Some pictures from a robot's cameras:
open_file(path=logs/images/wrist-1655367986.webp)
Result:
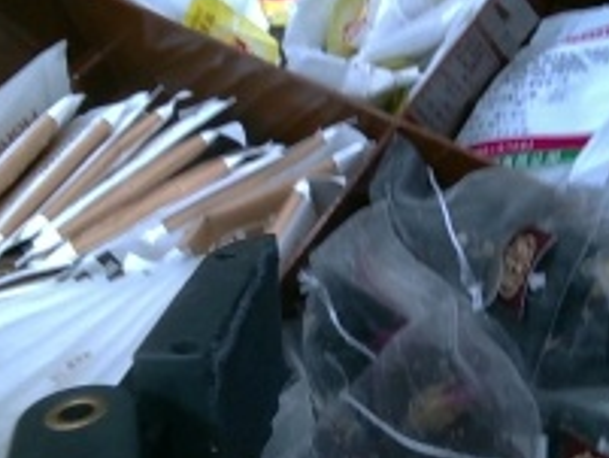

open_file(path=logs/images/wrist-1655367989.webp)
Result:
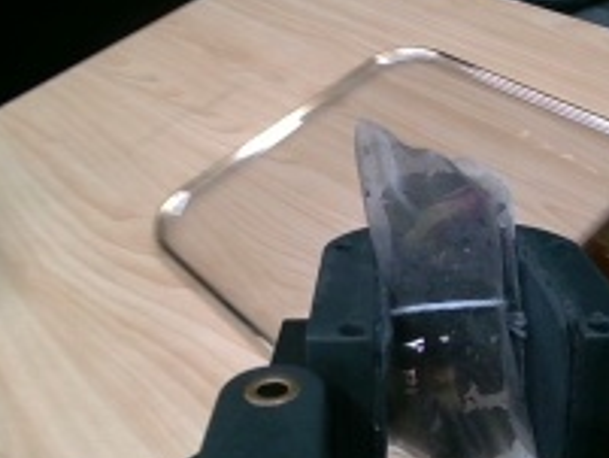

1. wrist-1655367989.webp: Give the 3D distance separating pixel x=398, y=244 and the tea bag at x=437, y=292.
0.009 meters
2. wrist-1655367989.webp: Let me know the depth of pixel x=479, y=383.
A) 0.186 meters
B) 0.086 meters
B) 0.086 meters
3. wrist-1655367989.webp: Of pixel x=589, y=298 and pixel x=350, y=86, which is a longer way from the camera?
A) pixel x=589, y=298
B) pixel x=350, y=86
B) pixel x=350, y=86
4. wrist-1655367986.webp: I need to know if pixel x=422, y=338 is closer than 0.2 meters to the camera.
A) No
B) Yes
B) Yes
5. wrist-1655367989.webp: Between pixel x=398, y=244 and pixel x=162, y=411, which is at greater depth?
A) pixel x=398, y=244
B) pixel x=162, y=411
B) pixel x=162, y=411
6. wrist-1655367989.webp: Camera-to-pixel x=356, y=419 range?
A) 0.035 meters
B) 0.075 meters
B) 0.075 meters
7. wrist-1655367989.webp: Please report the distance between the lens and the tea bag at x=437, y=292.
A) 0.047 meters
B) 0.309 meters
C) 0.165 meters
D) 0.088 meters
D) 0.088 meters
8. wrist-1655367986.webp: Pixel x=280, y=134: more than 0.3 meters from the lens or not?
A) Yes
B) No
B) No
